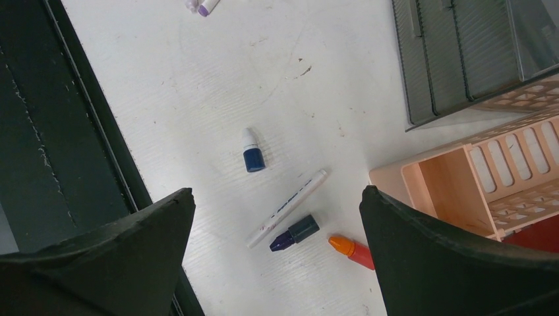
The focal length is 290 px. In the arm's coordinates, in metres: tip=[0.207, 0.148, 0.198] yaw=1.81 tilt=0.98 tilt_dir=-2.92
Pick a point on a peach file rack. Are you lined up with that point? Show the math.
Peach file rack: pixel (507, 197)
Going straight down, the gripper lands at: (276, 191)
Offset right in the image: about 0.272 m
Offset up in the image: about -0.009 m
Image right, in the arm's axes = (cos(yaw), sin(yaw)) = (cos(1.81), sin(1.81)) = (-0.237, 0.972)
Image up, in the arm's axes = (-sin(yaw), cos(yaw)) = (-0.972, -0.237)
Move = offset right * image right + offset up * image up = 0.272 * (-0.237, 0.972) + (-0.009) * (-0.972, -0.237) = (-0.056, 0.267) m
New position = tip + move = (0.207, 0.148) + (-0.056, 0.267) = (0.151, 0.415) m
Length of the move = sqrt((-0.056)^2 + 0.267^2) = 0.273 m
Lined up (within 0.02 m)? 0.273 >= 0.02, so no
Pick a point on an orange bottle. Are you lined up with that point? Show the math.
Orange bottle: pixel (358, 253)
Going straight down, the gripper lands at: (276, 191)
Offset right in the image: about 0.089 m
Offset up in the image: about -0.067 m
Image right, in the arm's axes = (cos(yaw), sin(yaw)) = (cos(1.81), sin(1.81)) = (-0.237, 0.972)
Image up, in the arm's axes = (-sin(yaw), cos(yaw)) = (-0.972, -0.237)
Move = offset right * image right + offset up * image up = 0.089 * (-0.237, 0.972) + (-0.067) * (-0.972, -0.237) = (0.044, 0.102) m
New position = tip + move = (0.207, 0.148) + (0.044, 0.102) = (0.251, 0.250) m
Length of the move = sqrt(0.044^2 + 0.102^2) = 0.111 m
Lined up (within 0.02 m)? 0.111 >= 0.02, so no
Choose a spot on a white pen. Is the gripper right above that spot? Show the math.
White pen: pixel (315, 181)
Going straight down, the gripper lands at: (276, 191)
Offset right in the image: about 0.044 m
Offset up in the image: about 0.012 m
Image right, in the arm's axes = (cos(yaw), sin(yaw)) = (cos(1.81), sin(1.81)) = (-0.237, 0.972)
Image up, in the arm's axes = (-sin(yaw), cos(yaw)) = (-0.972, -0.237)
Move = offset right * image right + offset up * image up = 0.044 * (-0.237, 0.972) + 0.012 * (-0.972, -0.237) = (-0.022, 0.040) m
New position = tip + move = (0.207, 0.148) + (-0.022, 0.040) = (0.185, 0.188) m
Length of the move = sqrt((-0.022)^2 + 0.040^2) = 0.046 m
Lined up (within 0.02 m)? 0.046 >= 0.02, so no
